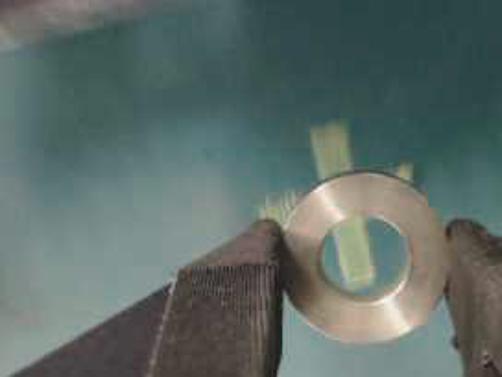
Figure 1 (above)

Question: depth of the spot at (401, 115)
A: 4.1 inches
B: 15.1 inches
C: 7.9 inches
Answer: C

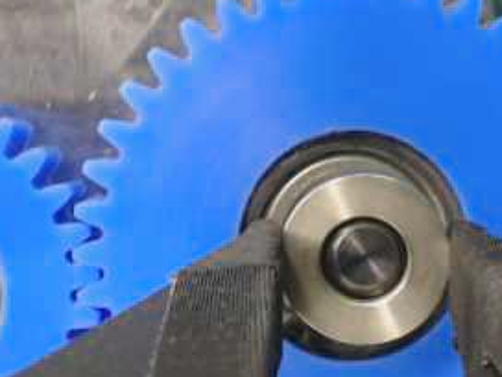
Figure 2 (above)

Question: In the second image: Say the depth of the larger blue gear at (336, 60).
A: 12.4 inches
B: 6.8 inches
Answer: B

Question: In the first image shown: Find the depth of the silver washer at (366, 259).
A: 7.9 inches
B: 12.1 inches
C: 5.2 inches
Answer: A

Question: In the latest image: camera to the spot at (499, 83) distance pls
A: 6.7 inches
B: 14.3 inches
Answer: A

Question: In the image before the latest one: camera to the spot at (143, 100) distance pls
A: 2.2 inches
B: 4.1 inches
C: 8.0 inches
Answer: C

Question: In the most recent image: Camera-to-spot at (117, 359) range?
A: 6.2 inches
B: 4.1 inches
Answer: B

